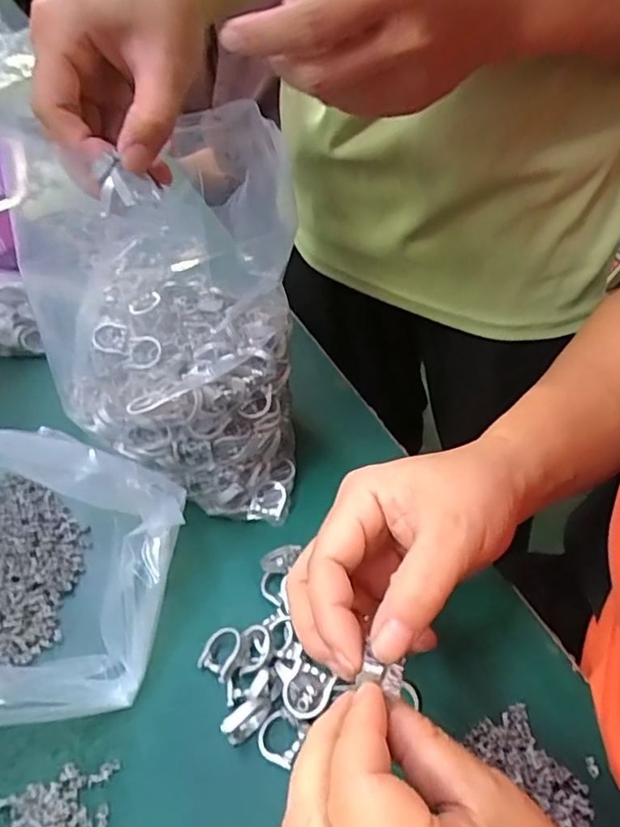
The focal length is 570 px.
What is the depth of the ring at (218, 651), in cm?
30.7
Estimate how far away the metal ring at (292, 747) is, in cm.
27.9
